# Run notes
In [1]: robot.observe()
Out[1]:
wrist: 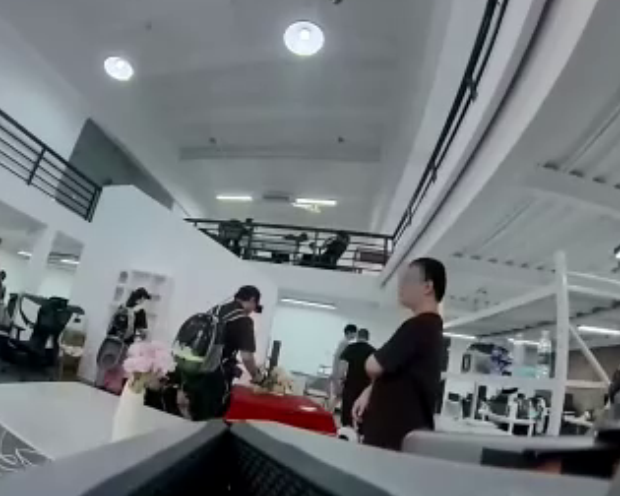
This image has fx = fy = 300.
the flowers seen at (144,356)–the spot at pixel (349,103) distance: 6.04 m.
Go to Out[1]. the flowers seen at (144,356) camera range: 0.66 m.
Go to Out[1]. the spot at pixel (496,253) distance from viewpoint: 3.61 m.
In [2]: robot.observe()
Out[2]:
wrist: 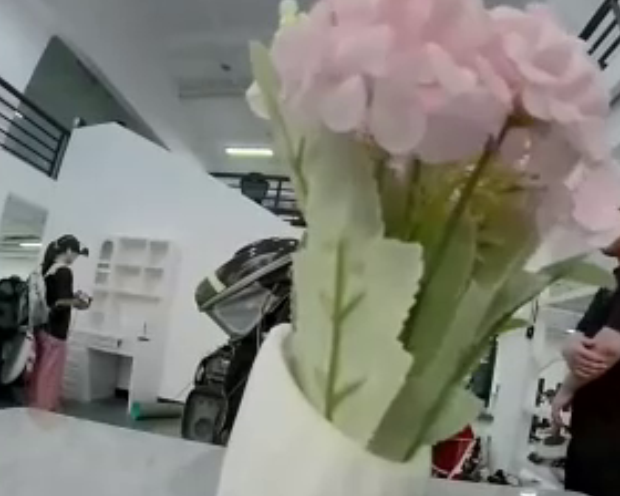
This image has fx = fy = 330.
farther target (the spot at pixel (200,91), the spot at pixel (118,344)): The spot at pixel (200,91).
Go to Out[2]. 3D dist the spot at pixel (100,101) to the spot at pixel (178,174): 2.73 m.
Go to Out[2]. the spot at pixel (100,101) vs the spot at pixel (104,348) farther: The spot at pixel (100,101).
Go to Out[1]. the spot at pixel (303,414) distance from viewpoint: 1.79 m.
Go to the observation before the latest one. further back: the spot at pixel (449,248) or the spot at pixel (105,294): The spot at pixel (105,294).
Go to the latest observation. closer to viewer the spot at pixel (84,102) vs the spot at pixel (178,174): The spot at pixel (178,174).
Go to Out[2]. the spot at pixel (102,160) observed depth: 4.06 m.
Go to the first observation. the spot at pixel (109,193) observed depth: 4.77 m.
